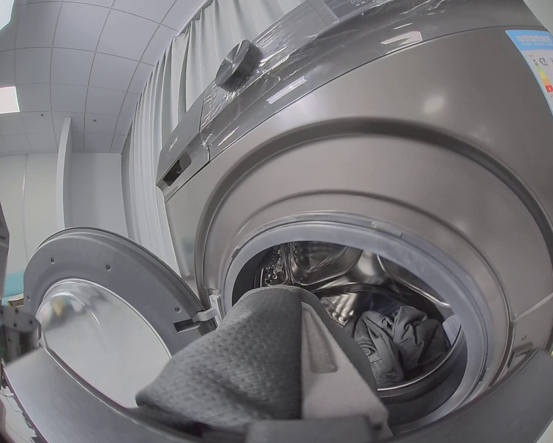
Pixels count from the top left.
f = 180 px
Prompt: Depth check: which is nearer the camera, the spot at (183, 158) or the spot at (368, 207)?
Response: The spot at (368, 207).

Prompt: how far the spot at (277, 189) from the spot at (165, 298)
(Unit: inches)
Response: 9.3in.

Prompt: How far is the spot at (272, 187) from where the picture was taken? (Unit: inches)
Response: 6.6in.

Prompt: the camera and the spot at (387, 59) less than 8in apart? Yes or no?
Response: Yes.

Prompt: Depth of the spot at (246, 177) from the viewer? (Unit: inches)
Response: 7.2in.

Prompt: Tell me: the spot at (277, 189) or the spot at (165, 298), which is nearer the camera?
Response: The spot at (277, 189).

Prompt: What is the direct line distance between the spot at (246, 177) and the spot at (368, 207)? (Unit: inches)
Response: 4.8in.

